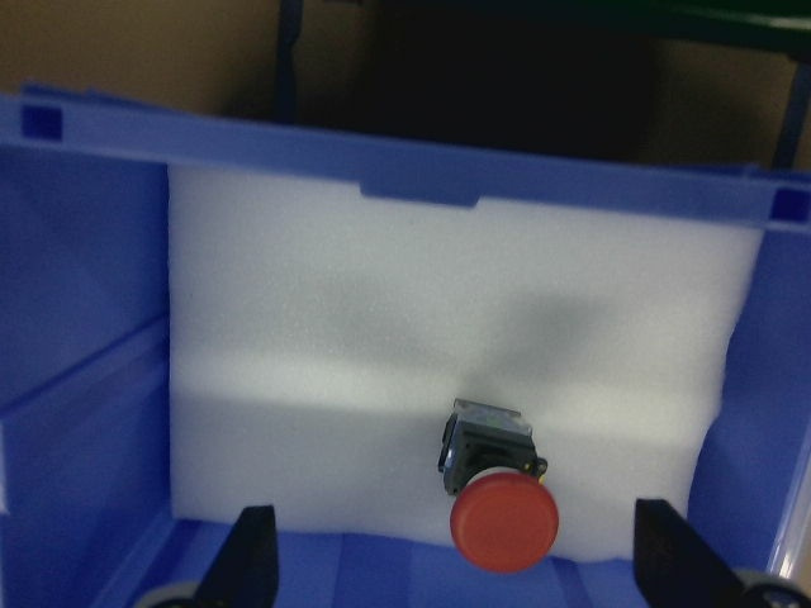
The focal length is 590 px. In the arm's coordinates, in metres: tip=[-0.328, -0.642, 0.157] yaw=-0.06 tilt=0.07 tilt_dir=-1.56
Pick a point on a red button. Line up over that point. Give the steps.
Red button: at (504, 513)
Going straight down, the gripper lands at: (432, 378)
Error right in the picture ~ 0.025 m
Error up in the picture ~ -0.036 m
Picture right, in the arm's axes = (cos(yaw), sin(yaw)) = (cos(-0.06), sin(-0.06)) = (0.998, -0.060)
Picture up, in the arm's axes = (-sin(yaw), cos(yaw)) = (0.060, 0.998)
Move = error right * picture right + error up * picture up = 0.025 * (0.998, -0.060) + (-0.036) * (0.060, 0.998) = (0.023, -0.037) m
Goal = tip + move = (-0.328, -0.642) + (0.023, -0.037) = (-0.305, -0.679) m
Distance to move = sqrt(0.023**2 + (-0.037)**2) = 0.044 m
Lined up to begin with (within 0.02 m)? 0.044 >= 0.02, so no
